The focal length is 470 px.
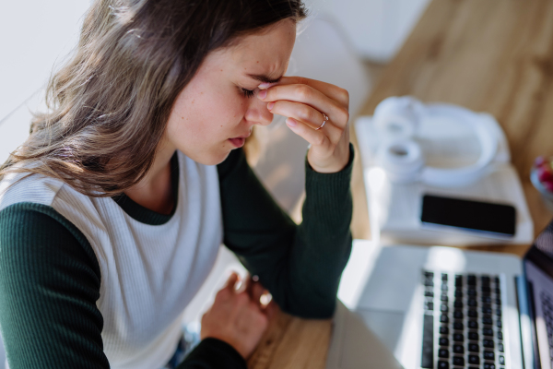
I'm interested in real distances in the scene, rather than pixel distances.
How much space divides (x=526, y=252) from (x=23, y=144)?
0.94 m

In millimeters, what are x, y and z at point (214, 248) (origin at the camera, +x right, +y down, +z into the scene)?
(-133, 137, 999)

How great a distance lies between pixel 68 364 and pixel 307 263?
1.47ft

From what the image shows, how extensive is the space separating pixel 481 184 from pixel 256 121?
25.2 inches

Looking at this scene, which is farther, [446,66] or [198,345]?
[446,66]

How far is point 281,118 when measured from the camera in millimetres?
1102

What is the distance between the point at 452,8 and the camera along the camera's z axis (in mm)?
1641

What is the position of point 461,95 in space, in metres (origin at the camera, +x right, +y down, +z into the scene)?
(0.54, -0.26, 1.36)

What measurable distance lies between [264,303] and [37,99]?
1.87 feet

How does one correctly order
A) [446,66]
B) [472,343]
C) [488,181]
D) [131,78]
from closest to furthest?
[131,78] < [472,343] < [488,181] < [446,66]

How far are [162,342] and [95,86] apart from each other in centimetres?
57

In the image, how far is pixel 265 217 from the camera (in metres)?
0.97

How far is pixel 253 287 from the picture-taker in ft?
3.17

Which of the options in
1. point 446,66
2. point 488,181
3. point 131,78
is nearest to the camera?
point 131,78

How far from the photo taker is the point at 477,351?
784 millimetres

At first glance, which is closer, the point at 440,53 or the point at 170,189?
the point at 170,189

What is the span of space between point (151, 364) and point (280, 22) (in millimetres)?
742

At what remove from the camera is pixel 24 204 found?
63cm

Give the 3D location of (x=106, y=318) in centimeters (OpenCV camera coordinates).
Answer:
(-28, 22, 77)

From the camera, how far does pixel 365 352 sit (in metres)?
0.82

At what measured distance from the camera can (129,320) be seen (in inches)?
31.9

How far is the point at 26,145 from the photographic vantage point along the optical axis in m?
0.74
